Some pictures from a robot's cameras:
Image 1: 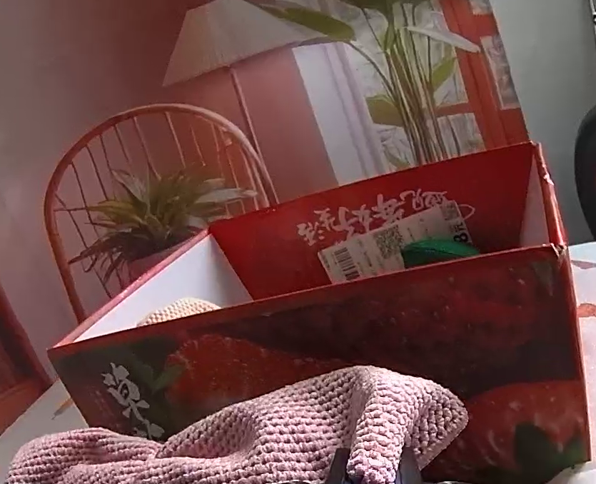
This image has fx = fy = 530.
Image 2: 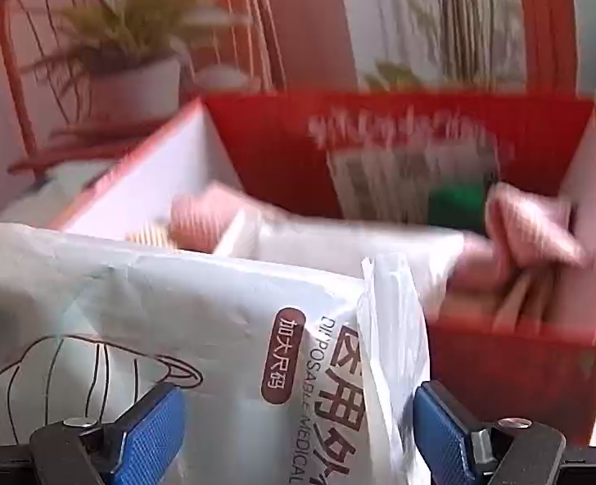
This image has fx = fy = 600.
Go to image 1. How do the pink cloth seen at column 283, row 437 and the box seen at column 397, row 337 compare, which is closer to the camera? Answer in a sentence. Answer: The closer one is the pink cloth.
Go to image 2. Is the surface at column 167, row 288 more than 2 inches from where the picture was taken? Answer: Yes
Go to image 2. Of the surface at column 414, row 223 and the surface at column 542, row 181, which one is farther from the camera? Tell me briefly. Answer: Probably the surface at column 414, row 223.
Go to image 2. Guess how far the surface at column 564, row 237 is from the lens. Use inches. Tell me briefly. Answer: Maybe 10.3 inches.
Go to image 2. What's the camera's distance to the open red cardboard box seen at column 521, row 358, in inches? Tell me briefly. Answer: About 8.4 inches.
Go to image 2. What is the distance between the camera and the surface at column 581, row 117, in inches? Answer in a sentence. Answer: It's about 14.5 inches away.
